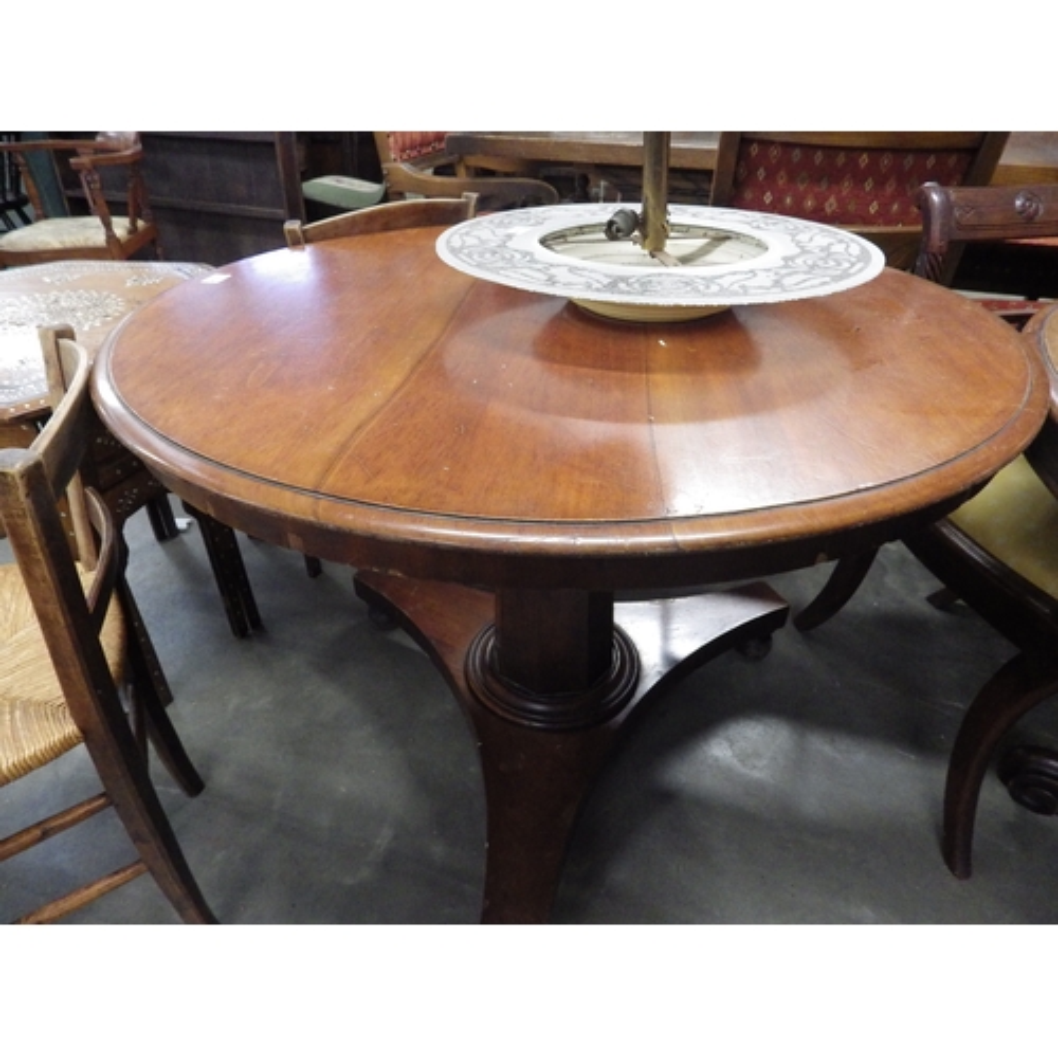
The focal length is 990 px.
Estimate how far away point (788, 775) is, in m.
1.639
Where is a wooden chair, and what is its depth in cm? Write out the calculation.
Pixel: (851, 178)
Endpoints: (714, 178), (991, 176)
Span in pixels = sqrt((991 - 714)**2 + (178 - 176)**2) = 277 px
Real span ~ 55.7 cm
Distance = focal length * real span / span in pixels = 990 * 55.7 / 277 = 199.1 cm
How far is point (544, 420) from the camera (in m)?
0.985
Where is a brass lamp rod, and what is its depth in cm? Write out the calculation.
Pixel: (654, 191)
Endpoints: (654, 252), (657, 134)
Span in pixels = sqrt((657 - 654)**2 + (252 - 134)**2) = 118 px
Real span ~ 14.2 cm
Distance = focal length * real span / span in pixels = 990 * 14.2 / 118 = 119.1 cm
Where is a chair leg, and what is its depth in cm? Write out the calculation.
Pixel: (149, 824)
Endpoints: (108, 741), (199, 923)
Span in pixels = sqrt((199 - 108)**2 + (923 - 741)**2) = 203 px
Real span ~ 24.9 cm
Distance = focal length * real span / span in pixels = 990 * 24.9 / 203 = 121.4 cm
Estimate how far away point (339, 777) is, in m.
1.632
